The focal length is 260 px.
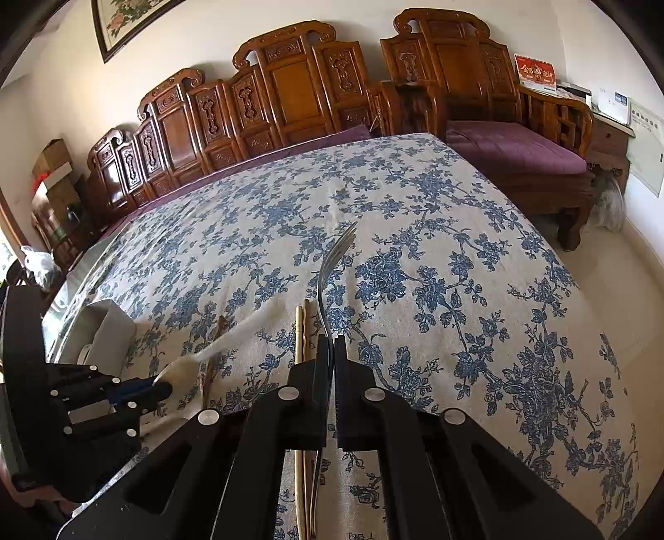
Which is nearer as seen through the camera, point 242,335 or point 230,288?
point 242,335

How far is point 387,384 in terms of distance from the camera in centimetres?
16.4

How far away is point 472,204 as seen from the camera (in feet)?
0.921

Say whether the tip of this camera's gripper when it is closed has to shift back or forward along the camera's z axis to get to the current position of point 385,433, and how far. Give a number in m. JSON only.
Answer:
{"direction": "back", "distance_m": 0.068}

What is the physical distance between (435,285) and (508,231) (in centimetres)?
12.6

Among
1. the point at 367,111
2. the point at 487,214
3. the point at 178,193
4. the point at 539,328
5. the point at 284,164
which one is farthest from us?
the point at 178,193

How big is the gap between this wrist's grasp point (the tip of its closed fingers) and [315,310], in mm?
99

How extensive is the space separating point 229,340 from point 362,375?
0.172m

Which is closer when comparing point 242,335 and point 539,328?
point 539,328

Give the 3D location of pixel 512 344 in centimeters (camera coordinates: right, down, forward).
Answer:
(13.8, 4.9, 15.3)

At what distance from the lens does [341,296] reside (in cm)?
23.0

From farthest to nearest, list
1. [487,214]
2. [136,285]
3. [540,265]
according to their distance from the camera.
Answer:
[136,285]
[487,214]
[540,265]

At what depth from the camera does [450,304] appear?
0.195m

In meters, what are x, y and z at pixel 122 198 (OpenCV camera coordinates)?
(-1.472, -0.581, 1.295)

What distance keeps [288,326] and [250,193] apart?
13.74 inches

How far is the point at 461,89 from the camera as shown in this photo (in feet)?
2.787

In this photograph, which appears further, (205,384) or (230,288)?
(230,288)

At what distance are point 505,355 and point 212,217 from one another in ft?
1.600

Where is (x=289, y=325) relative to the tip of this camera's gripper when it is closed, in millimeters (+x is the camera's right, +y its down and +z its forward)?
(-37, 3, 93)

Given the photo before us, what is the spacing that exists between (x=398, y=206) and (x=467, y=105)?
1108 millimetres

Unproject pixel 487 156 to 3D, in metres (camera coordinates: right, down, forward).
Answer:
(0.459, -0.362, 0.579)

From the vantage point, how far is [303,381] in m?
0.088

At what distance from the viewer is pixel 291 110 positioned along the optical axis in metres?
1.018

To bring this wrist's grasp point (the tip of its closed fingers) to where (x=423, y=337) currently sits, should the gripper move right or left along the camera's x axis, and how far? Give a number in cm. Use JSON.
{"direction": "right", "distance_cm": 6.9}

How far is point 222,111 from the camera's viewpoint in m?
1.020

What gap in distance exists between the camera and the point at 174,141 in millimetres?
1102

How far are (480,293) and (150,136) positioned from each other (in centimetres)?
174.4
